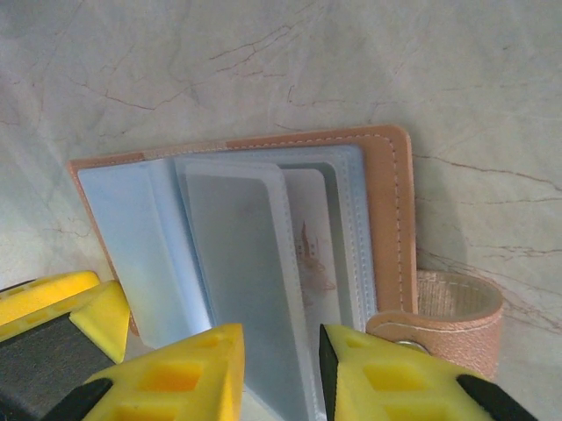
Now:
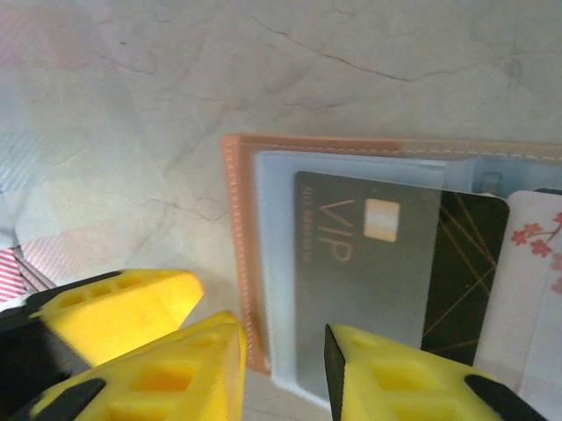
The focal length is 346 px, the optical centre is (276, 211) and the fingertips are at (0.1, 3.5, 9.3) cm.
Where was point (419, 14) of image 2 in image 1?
[144, 65]
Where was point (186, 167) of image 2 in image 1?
[58, 196]
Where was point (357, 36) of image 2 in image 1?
[121, 83]
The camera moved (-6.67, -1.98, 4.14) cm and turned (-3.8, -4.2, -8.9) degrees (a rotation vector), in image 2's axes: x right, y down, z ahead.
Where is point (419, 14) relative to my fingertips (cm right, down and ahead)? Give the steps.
In image 1: (144, 65)
Lens distortion: small
With the camera's turn undone = (144, 65) rotated by (3.8, 4.2, 8.9) degrees = (194, 24)
Shift in x = 194 - 419 = -225 px
Pixels from centre = 194 - 276 = -82 px
Depth = (focal length · move right - pixels from centre · move ahead) / shift = (346 · (-6.67) - (-82) · 4.14) / (-225) = (-2307.82 - (-339.48)) / (-225) = -1968.34 / (-225) = 8.7 cm
Right of the camera = (x - centre x) · depth / focal length = (419 - 276) · 8.7 / 346 = 3.6 cm
Down from the camera = (y - centre y) · depth / focal length = (14 - 211) · 8.7 / 346 = -5.0 cm
From the fingertips = (right, down, depth) - fingertips = (3.6, -5.0, 8.7) - (0.1, 3.5, 9.3) = (3.5, -8.5, -0.6) cm
Between the fingers? no
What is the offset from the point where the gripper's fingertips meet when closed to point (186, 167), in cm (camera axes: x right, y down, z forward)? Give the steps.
In image 1: (58, 196)
Lens distortion: small
With the camera's turn undone = (58, 196) rotated by (3.8, 4.2, 8.9) degrees = (97, 144)
Shift in x = 97 - 186 = -89 px
Pixels from centre = 97 - 276 = -179 px
Depth = (focal length · move right - pixels from centre · move ahead) / shift = (346 · (-6.67) - (-179) · 4.14) / (-89) = (-2307.82 - (-741.06)) / (-89) = -1566.76 / (-89) = 17.6 cm
Right of the camera = (x - centre x) · depth / focal length = (186 - 276) · 17.6 / 346 = -4.6 cm
Down from the camera = (y - centre y) · depth / focal length = (167 - 211) · 17.6 / 346 = -2.2 cm
From the fingertips = (right, down, depth) - fingertips = (-4.6, -2.2, 17.6) - (0.1, 3.5, 9.3) = (-4.7, -5.7, 8.3) cm
Between the fingers? no
